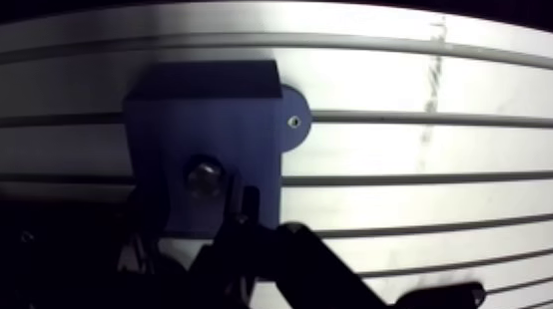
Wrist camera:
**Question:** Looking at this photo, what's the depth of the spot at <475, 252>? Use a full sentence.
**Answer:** The spot at <475, 252> appears at a camera distance of 31.9 cm.

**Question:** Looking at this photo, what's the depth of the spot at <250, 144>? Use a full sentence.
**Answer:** The spot at <250, 144> appears at a camera distance of 17.8 cm.

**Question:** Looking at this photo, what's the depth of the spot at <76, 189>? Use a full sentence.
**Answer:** The spot at <76, 189> appears at a camera distance of 26.7 cm.

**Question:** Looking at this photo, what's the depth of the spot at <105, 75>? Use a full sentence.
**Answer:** The spot at <105, 75> appears at a camera distance of 22.7 cm.

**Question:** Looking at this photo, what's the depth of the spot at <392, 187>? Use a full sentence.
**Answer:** The spot at <392, 187> appears at a camera distance of 27.8 cm.

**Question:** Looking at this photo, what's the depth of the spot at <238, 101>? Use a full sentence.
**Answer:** The spot at <238, 101> appears at a camera distance of 16.9 cm.

